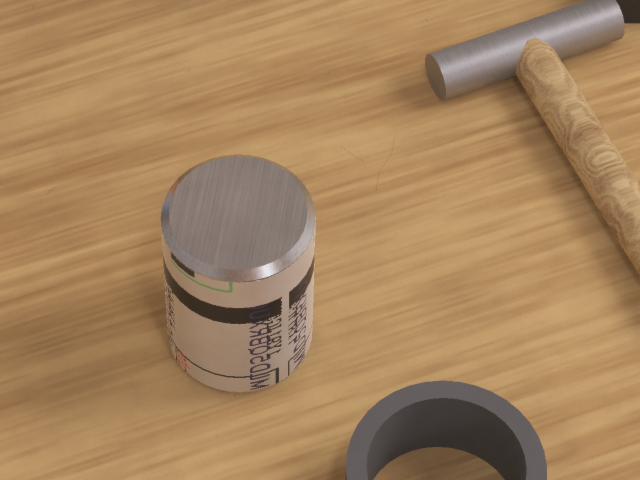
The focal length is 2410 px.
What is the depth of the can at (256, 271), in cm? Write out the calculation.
True span: about 7.3 cm
Endpoints: (164, 278), (313, 268)
Span in pixels = sqrt((313 - 164)^2 + (278 - 268)^2) = 149 px
Distance = focal length * true span / span in pixels = 2410 * 7.3 / 149 = 118.1 cm
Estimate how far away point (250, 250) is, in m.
1.136
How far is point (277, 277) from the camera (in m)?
1.138
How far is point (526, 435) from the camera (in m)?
1.154
